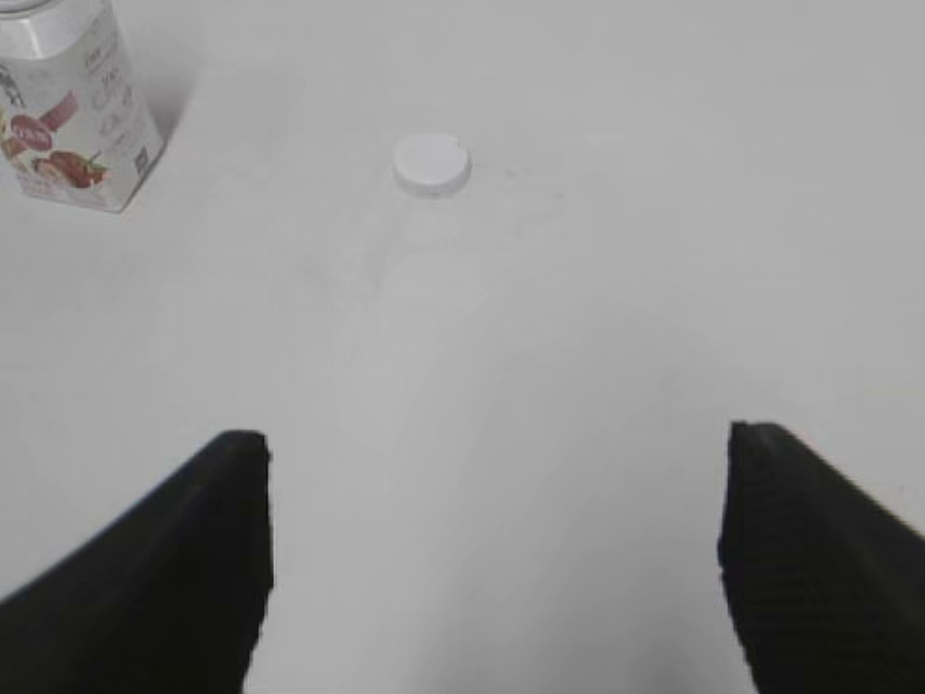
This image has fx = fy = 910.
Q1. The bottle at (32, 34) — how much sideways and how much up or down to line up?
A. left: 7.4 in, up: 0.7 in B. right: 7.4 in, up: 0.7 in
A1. A

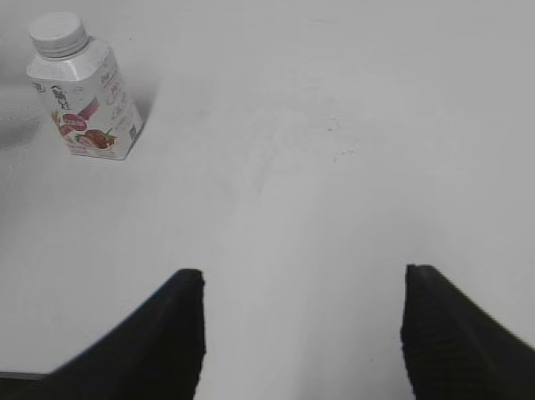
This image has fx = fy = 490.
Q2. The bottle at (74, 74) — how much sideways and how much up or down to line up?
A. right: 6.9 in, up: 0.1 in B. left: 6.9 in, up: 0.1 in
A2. B

